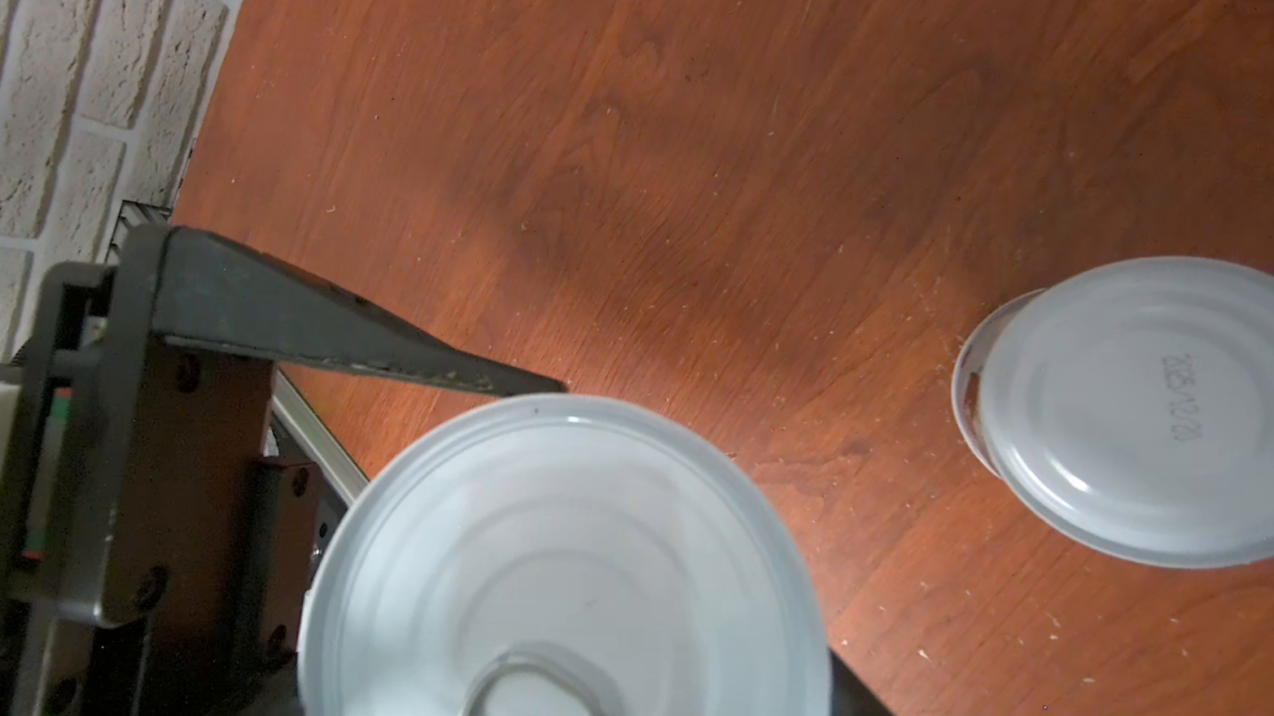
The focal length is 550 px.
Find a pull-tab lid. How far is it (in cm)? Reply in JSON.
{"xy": [562, 530], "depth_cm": 7.8}
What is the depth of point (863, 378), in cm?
23.0
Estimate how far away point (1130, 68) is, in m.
0.191
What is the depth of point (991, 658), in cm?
20.8
